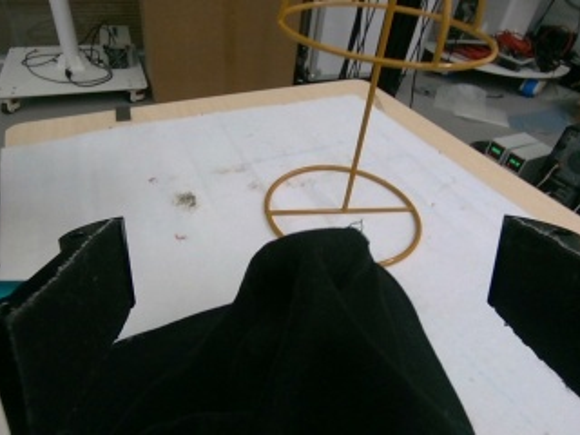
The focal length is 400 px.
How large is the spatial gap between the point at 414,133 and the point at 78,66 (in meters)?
1.943

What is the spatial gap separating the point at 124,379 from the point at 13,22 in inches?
101.88

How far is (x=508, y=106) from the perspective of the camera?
7.910ft

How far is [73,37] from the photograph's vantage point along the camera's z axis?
1.882 meters

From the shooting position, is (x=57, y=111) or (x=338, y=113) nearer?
(x=338, y=113)

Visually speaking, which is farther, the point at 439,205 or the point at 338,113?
the point at 338,113

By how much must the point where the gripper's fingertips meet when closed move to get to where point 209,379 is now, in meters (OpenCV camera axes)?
(-0.046, 0.081, 0.097)

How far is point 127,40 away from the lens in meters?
2.041

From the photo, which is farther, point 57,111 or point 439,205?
point 57,111

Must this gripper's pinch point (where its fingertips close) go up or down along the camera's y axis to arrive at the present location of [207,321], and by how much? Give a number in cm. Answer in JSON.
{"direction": "down", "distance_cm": 7.1}

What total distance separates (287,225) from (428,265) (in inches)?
5.32

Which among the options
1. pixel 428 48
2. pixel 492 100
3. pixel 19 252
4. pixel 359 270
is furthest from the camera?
pixel 428 48

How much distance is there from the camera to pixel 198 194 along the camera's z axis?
0.407m

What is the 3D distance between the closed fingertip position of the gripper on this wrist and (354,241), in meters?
0.061

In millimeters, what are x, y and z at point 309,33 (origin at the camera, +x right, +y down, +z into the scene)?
(94, -926, 1984)

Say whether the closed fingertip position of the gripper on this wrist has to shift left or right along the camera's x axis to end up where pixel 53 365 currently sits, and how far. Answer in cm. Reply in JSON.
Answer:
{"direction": "left", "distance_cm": 4.1}

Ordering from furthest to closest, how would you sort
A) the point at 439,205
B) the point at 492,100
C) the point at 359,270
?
the point at 492,100 > the point at 439,205 > the point at 359,270

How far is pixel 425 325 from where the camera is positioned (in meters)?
0.313

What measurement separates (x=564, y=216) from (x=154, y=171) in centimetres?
46.6

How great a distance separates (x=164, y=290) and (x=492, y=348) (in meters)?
0.256

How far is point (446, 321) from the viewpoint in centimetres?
31.9

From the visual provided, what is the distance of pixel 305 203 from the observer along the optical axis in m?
0.415

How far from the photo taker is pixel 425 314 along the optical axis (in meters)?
0.322

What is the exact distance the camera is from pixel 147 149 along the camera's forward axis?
0.463 meters

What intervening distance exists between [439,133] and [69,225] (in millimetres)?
521

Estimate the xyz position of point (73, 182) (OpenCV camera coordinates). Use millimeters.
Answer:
(-228, -37, 402)

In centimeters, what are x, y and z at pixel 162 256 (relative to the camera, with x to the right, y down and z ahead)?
(-11.1, 3.4, 33.7)
